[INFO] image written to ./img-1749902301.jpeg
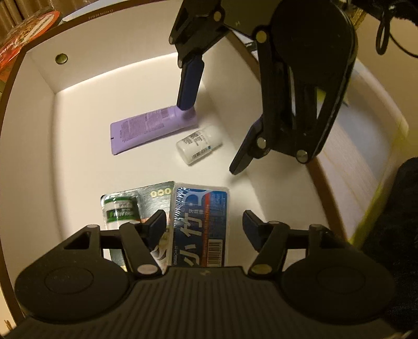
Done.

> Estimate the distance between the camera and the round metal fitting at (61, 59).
about 18.9 centimetres
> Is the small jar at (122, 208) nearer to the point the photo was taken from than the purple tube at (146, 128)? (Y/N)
Y
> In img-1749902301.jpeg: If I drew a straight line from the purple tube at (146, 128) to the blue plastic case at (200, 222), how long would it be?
about 12.1 centimetres
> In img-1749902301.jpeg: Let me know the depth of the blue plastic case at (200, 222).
about 17.1 centimetres
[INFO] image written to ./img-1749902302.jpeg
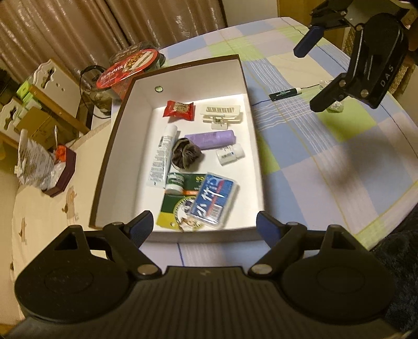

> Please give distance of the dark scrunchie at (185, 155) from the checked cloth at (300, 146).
about 22.5 centimetres
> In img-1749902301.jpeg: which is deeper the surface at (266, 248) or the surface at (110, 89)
the surface at (110, 89)
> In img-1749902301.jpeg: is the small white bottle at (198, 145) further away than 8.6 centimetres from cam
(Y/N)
Y
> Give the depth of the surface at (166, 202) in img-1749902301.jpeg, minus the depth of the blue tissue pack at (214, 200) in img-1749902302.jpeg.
-10.7 centimetres
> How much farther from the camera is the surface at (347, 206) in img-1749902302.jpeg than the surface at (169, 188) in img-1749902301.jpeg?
6.6 centimetres
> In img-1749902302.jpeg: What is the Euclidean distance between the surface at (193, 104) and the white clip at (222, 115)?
about 9.8 centimetres
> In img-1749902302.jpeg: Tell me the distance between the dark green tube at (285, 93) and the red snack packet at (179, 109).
about 25.3 centimetres
